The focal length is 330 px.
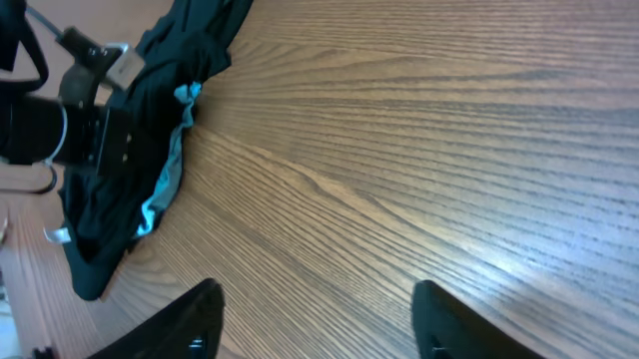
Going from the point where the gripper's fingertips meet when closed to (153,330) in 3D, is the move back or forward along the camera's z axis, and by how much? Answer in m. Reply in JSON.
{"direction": "back", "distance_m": 0.032}

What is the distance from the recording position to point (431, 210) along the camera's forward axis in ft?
0.726

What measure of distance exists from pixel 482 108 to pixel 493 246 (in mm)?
95

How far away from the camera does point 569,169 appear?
7.32 inches

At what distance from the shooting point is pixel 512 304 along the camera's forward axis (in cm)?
18.1

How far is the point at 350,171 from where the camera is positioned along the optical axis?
0.266 metres

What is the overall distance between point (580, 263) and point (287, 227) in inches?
7.92

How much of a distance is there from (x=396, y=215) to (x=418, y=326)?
147 millimetres

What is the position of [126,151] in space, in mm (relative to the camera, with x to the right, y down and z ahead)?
(-190, -27, 321)

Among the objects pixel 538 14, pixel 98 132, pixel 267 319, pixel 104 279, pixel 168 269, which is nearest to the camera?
pixel 538 14

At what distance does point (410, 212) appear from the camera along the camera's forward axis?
8.99 inches

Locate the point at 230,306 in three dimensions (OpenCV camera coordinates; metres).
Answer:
(-0.078, 0.116, 0.291)

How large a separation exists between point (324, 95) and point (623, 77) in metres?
0.209

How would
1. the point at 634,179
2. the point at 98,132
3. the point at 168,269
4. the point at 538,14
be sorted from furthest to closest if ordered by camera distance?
the point at 168,269
the point at 98,132
the point at 538,14
the point at 634,179

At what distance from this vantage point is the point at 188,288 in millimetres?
329

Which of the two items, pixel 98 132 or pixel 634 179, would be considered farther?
pixel 98 132

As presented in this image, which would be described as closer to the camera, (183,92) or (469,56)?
(469,56)

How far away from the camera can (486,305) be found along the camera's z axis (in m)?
0.188

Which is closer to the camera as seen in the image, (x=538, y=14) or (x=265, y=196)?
(x=538, y=14)

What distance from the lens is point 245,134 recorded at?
35.3 centimetres

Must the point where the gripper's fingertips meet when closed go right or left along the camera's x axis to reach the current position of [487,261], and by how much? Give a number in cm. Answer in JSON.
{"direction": "right", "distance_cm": 10.3}

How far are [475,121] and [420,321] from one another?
177mm

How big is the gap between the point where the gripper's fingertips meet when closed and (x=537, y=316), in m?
0.149

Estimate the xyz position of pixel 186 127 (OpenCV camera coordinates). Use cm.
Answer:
(-16.9, -6.6, 42.0)

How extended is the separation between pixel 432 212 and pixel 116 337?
38.0 centimetres

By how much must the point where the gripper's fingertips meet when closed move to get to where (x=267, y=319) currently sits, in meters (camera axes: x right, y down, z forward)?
(-0.041, 0.082, 0.171)

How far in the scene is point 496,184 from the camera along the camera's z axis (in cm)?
20.4
